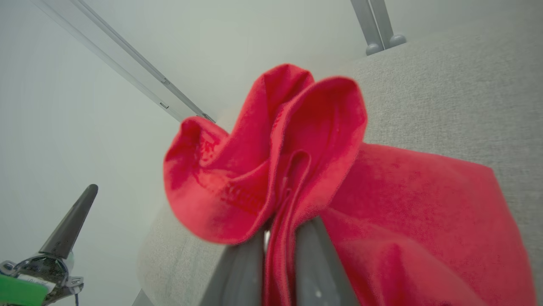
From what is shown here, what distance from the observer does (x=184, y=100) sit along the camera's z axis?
126.3 centimetres

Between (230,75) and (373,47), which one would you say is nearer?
(373,47)

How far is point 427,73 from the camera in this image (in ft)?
0.860

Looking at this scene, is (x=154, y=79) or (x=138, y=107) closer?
(x=138, y=107)

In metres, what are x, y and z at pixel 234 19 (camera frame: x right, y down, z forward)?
(-0.128, -0.469, 0.732)

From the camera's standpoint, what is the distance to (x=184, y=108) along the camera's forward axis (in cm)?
124.4

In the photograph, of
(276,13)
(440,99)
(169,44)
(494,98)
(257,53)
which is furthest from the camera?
(169,44)

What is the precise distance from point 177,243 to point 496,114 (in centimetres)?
46.1

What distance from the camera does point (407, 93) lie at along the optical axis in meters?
0.260

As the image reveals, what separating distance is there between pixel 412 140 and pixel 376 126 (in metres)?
0.048

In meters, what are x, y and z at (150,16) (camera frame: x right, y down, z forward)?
(-0.514, -0.580, 0.871)

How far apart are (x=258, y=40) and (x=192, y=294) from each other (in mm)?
773

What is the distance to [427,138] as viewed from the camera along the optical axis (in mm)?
206

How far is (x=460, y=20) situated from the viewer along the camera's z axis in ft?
1.551

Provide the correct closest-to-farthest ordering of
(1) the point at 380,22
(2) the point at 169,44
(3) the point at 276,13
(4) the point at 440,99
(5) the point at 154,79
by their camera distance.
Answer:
(4) the point at 440,99 < (1) the point at 380,22 < (3) the point at 276,13 < (2) the point at 169,44 < (5) the point at 154,79

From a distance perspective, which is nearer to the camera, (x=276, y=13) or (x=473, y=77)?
(x=473, y=77)

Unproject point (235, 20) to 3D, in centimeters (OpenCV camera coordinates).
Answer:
(-12.7, -46.8, 73.3)

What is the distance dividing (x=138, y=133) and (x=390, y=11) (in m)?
1.025

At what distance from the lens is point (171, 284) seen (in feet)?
1.070

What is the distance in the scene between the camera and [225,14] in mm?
730

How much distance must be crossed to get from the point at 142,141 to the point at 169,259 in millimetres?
710

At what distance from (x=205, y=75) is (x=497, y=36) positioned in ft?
3.374

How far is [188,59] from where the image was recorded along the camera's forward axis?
992 mm
